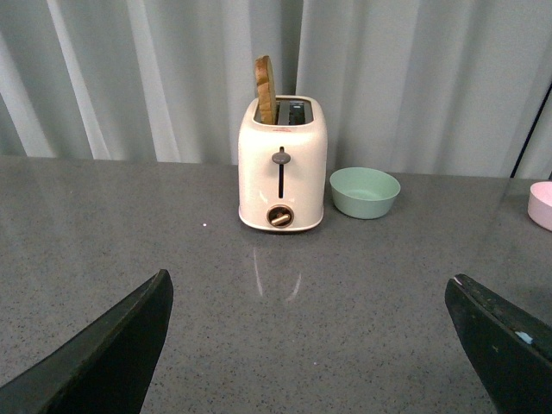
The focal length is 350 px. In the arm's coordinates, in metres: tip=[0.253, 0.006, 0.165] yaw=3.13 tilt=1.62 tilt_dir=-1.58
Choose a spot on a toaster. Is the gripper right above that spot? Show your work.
Toaster: pixel (280, 155)
Where the gripper would land: below the image
Offset right in the image ≈ -0.001 m
Offset up in the image ≈ 0.349 m
Image right, in the arm's axes = (cos(yaw), sin(yaw)) = (cos(3.13), sin(3.13)) = (-1.000, 0.012)
Image up, in the arm's axes = (-sin(yaw), cos(yaw)) = (-0.012, -1.000)
Move = offset right × image right + offset up × image up = -0.001 × (-1.000, 0.012) + 0.349 × (-0.012, -1.000) = (-0.003, -0.349) m
Goal = tip + move = (0.253, 0.006) + (-0.003, -0.349) = (0.250, -0.343) m
Distance to move = √((-0.003)² + (-0.349)²) = 0.349 m
Lined up (within 0.02 m)? 0.349 ≥ 0.02, so no
